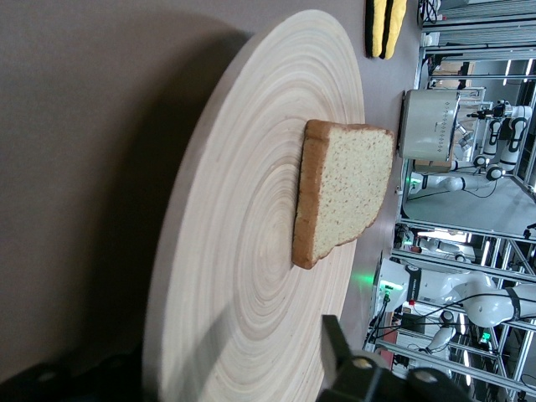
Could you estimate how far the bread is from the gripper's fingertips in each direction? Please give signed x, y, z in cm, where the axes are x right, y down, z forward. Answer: [7.6, -7.2, 11.3]
